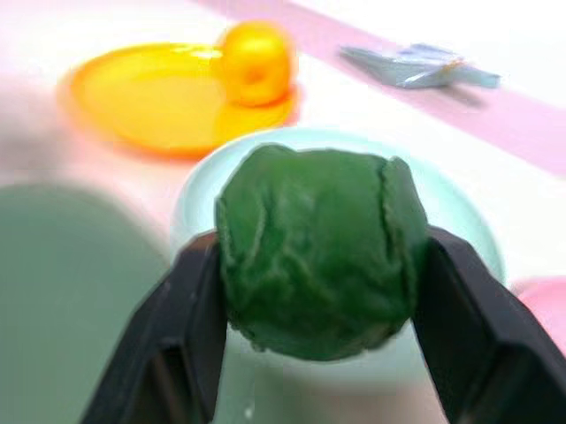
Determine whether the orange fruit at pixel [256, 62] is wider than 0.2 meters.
no

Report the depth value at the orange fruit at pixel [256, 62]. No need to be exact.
0.31 meters

